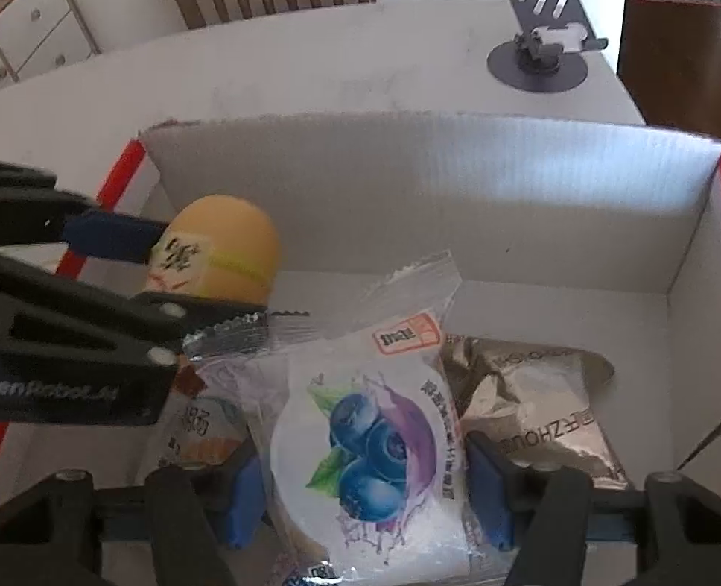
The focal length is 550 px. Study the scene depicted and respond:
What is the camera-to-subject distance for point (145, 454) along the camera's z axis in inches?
10.76

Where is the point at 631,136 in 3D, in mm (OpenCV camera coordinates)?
(111, -65, 203)

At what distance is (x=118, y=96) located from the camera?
508mm

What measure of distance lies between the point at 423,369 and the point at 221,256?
90mm

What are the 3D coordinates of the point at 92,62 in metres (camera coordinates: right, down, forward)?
(-0.324, -0.282, 0.578)

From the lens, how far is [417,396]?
0.13 meters

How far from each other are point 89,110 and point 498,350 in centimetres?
49.2

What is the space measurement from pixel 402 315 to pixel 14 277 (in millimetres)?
100

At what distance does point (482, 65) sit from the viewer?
0.43 m

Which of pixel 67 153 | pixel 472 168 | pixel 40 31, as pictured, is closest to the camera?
pixel 472 168

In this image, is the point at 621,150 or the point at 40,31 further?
the point at 40,31

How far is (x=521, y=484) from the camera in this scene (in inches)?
3.85

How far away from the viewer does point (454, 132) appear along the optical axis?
0.23 m

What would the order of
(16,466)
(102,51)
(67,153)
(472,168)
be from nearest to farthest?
(16,466)
(472,168)
(67,153)
(102,51)

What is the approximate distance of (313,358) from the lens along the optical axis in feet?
0.44

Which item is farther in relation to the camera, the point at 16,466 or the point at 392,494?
the point at 16,466

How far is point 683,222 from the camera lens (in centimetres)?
23.0

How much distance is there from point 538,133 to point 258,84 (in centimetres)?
31.8

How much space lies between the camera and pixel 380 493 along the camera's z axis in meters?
0.12

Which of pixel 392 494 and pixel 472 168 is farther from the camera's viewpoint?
pixel 472 168

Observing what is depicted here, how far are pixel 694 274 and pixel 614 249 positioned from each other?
0.04m

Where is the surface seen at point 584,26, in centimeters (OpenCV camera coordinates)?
(16.6, -20.1, 35.8)
